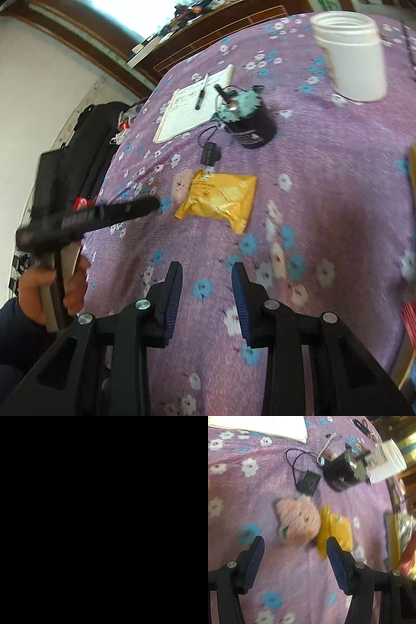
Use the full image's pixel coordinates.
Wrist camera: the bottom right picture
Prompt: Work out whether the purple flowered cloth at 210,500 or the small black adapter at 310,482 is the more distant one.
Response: The farther one is the small black adapter.

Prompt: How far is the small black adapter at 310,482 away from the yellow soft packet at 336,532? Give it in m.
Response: Around 0.077 metres, point to point.

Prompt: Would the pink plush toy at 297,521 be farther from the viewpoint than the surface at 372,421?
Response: No

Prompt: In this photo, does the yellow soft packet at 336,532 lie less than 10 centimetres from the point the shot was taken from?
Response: No

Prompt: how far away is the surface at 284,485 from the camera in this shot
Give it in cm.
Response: 16.9 centimetres.

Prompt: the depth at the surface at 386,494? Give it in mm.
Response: The surface at 386,494 sits about 370 millimetres away.

